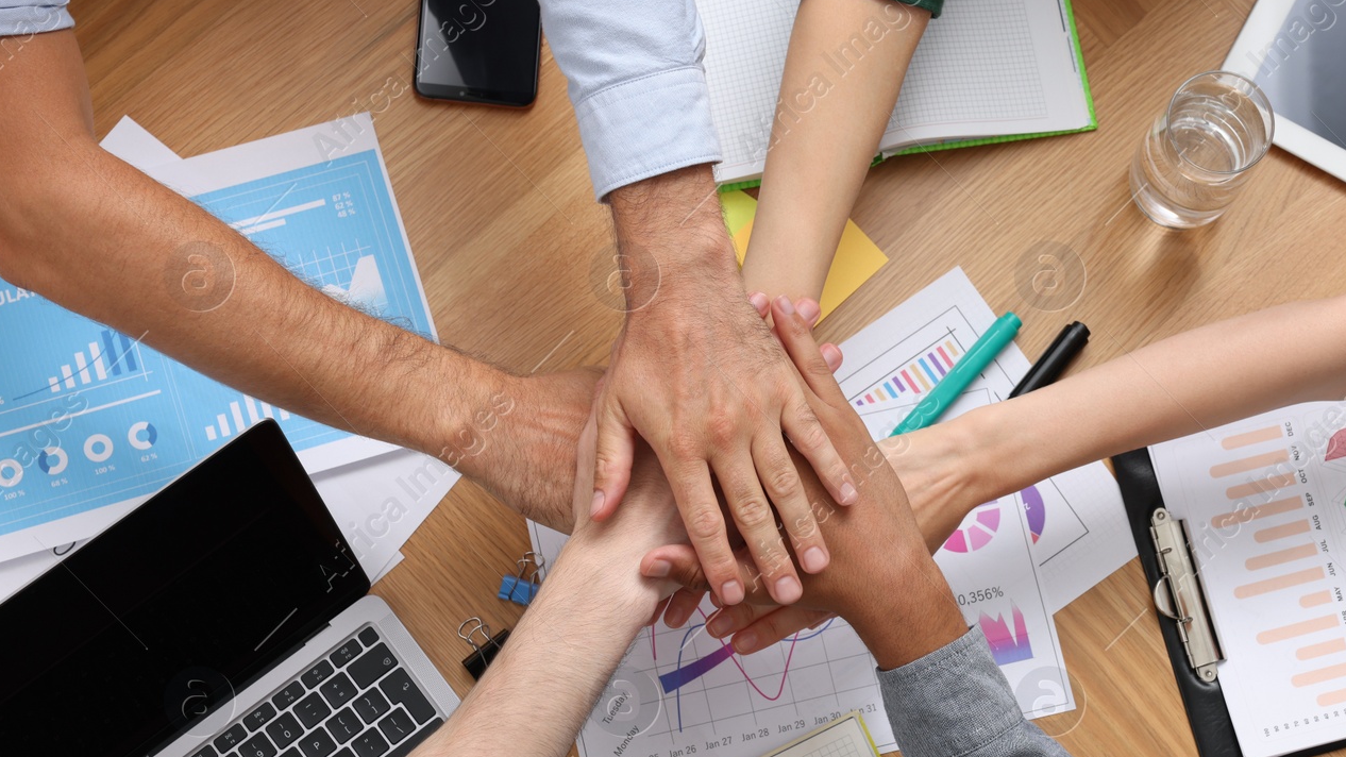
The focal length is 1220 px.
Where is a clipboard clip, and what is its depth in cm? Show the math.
Position in the image: (1183, 594)
Endpoints: (1158, 508), (1209, 682)
Apparent span = √((1209 − 1158)² + (682 − 508)²) = 181 px
True span ≈ 11.2 cm
Depth = focal length × true span / apparent span = 1220 × 11.2 / 181 = 75.5 cm
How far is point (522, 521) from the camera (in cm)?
76.0
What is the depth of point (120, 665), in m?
0.67
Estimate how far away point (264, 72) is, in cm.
77.8
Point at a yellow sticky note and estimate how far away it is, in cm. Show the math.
Position in the image: (843, 262)
Endpoints: (721, 208), (872, 274)
Apparent span = √((872 − 721)² + (274 − 208)²) = 165 px
True span ≈ 10.6 cm
Depth = focal length × true span / apparent span = 1220 × 10.6 / 165 = 78.4 cm
